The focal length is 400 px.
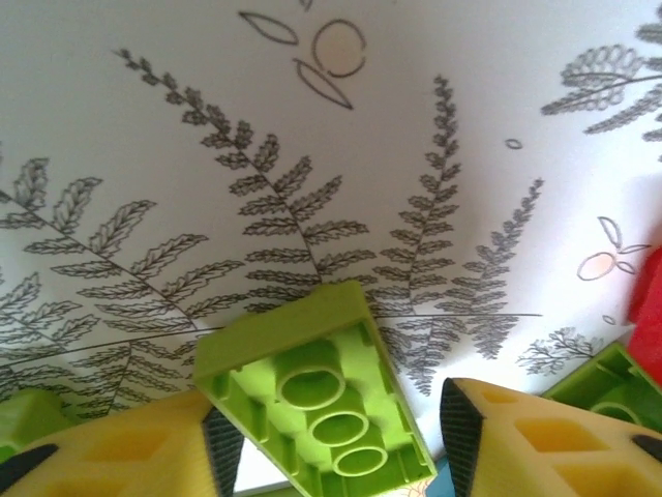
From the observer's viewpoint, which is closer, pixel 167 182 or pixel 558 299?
pixel 167 182

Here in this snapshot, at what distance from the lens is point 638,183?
77 mm

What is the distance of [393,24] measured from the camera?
0.178 ft

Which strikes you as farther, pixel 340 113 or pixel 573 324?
pixel 573 324

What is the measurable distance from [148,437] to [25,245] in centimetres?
3.8

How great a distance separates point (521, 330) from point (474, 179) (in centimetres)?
4.7

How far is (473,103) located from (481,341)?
0.191 feet

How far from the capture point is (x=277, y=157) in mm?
62

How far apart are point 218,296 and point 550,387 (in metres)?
0.097

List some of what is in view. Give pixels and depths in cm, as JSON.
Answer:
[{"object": "lime brick", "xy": [322, 405], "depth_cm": 7.7}]

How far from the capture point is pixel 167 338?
0.079 metres

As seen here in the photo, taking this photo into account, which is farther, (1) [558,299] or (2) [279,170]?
(1) [558,299]

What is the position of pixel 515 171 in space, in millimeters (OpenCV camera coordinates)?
(32, -14, 71)

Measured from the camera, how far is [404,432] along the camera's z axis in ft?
0.325

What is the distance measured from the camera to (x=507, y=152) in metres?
0.069

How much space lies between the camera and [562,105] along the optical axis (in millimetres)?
65

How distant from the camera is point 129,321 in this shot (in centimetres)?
7.6

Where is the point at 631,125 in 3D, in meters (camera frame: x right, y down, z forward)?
(0.052, -0.022, 0.070)
